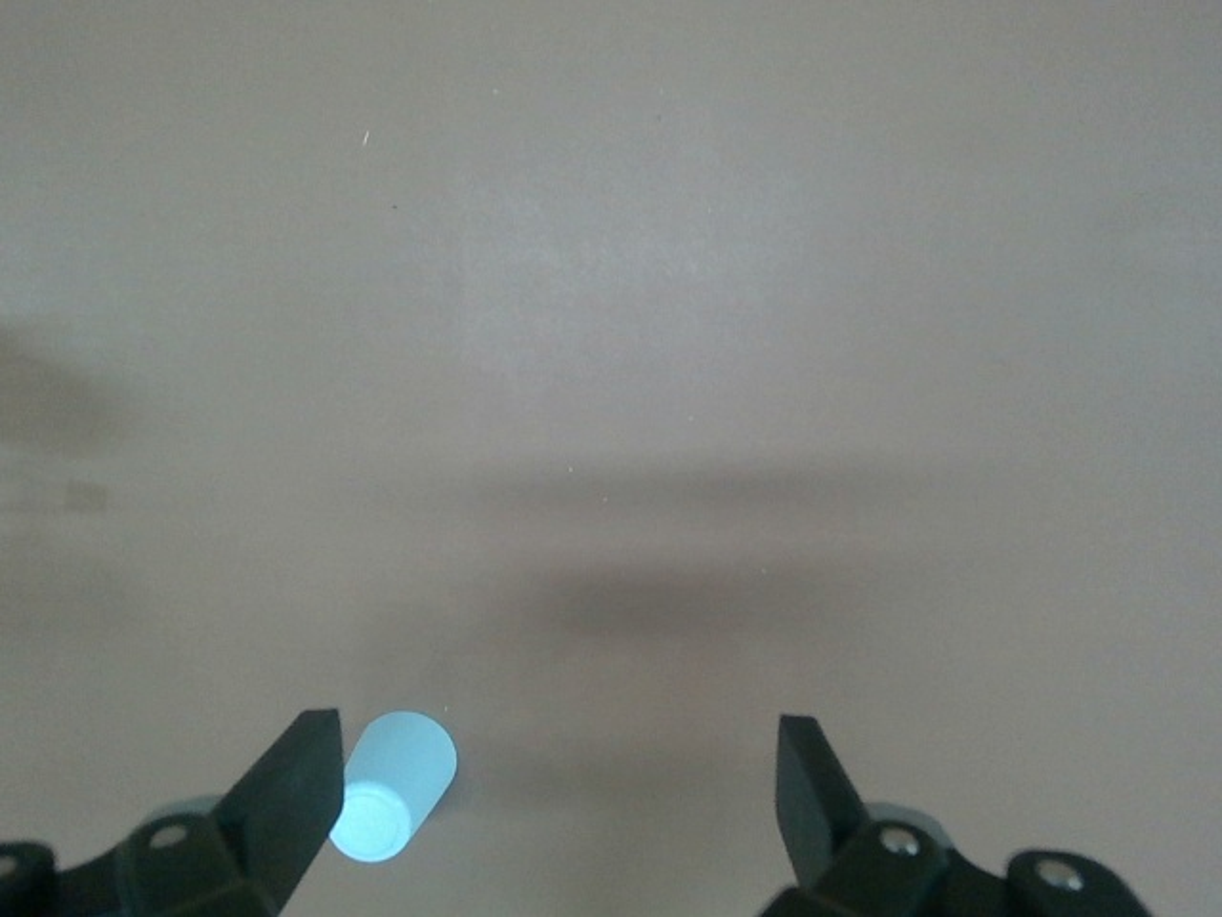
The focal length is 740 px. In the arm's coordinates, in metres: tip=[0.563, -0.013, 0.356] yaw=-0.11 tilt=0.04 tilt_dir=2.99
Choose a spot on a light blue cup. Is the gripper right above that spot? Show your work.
Light blue cup: pixel (401, 768)
Where the gripper would land: (615, 488)
Offset right in the picture ~ -0.143 m
Offset up in the picture ~ -0.180 m
Picture right, in the arm's axes = (cos(yaw), sin(yaw)) = (cos(-0.11), sin(-0.11)) = (0.994, -0.110)
Picture up, in the arm's axes = (-sin(yaw), cos(yaw)) = (0.110, 0.994)
Move = offset right * picture right + offset up * picture up = -0.143 * (0.994, -0.110) + (-0.180) * (0.110, 0.994) = (-0.162, -0.163) m
Goal = tip + move = (0.563, -0.013) + (-0.162, -0.163) = (0.401, -0.176) m
Length of the move = sqrt((-0.162)**2 + (-0.163)**2) = 0.230 m
Lined up (within 0.02 m)? 0.230 >= 0.02, so no
